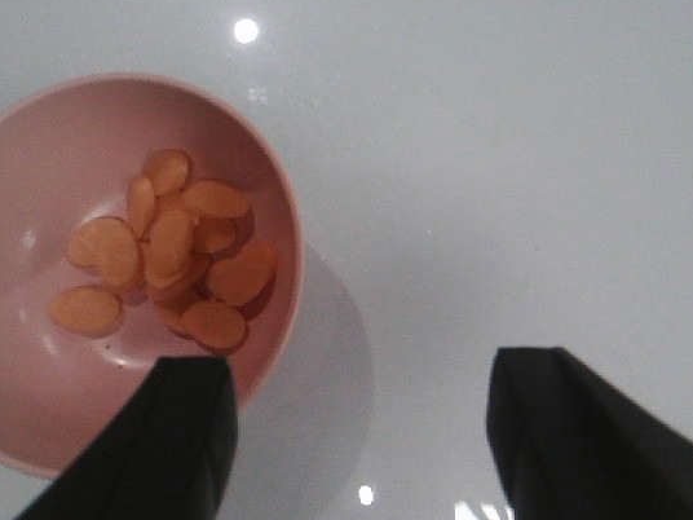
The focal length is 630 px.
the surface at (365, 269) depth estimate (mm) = 266
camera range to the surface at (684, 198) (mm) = 258
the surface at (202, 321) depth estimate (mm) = 250
